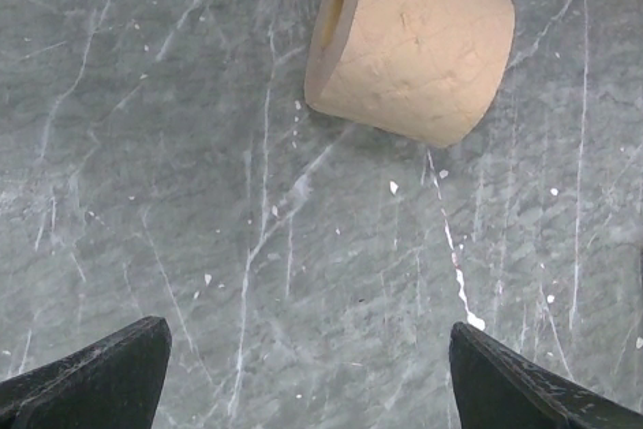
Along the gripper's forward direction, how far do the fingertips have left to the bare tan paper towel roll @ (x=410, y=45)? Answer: Around 0.230 m
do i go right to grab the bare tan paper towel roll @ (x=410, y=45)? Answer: Yep
